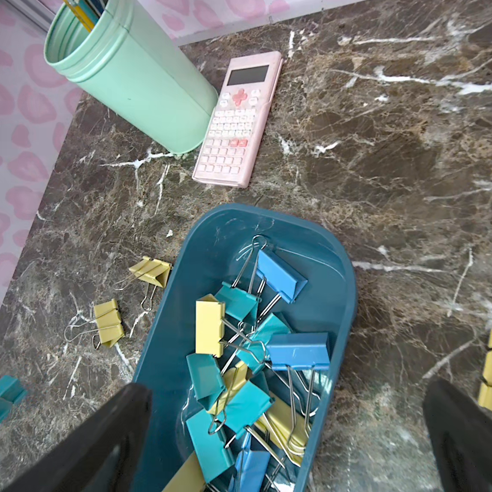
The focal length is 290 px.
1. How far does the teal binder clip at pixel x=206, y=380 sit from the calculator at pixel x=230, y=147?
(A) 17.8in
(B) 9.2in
(B)
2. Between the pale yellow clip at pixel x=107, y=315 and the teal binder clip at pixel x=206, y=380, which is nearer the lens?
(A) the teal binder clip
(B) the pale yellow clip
(A)
